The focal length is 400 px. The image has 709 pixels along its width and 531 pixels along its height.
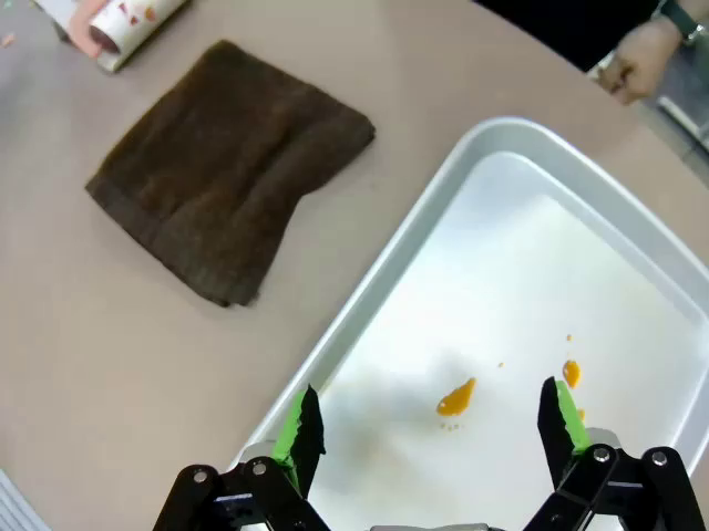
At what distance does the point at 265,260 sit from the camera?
0.820 ft

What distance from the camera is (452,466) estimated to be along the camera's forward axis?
9.07 inches

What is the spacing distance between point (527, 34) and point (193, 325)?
354mm

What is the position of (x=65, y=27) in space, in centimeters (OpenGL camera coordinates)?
(-23.2, 20.6, -22.5)

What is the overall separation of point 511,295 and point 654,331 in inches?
4.98

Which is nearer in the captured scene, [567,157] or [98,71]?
[567,157]

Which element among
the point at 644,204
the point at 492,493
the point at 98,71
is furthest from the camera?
the point at 98,71

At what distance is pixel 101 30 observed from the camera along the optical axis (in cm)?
23.5

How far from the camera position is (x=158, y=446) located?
236mm

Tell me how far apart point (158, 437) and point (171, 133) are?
8.37 inches

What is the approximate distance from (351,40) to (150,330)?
0.262 m

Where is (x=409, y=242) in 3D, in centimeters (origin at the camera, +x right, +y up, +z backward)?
(3.6, 2.1, -23.9)

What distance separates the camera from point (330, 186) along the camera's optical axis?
26.1cm

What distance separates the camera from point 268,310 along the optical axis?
248 mm

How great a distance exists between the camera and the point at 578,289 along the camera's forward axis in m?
0.246

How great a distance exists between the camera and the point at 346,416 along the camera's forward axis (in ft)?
0.778

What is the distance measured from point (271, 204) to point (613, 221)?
24.3cm

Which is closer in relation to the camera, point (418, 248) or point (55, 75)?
point (418, 248)

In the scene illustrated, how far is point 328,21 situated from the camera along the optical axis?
0.285 m

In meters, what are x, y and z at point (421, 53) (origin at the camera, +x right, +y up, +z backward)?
(0.056, 0.174, -0.278)

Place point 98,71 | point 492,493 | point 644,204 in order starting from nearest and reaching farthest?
1. point 492,493
2. point 644,204
3. point 98,71

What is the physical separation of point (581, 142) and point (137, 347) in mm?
356

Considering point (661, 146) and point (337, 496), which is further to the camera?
point (661, 146)
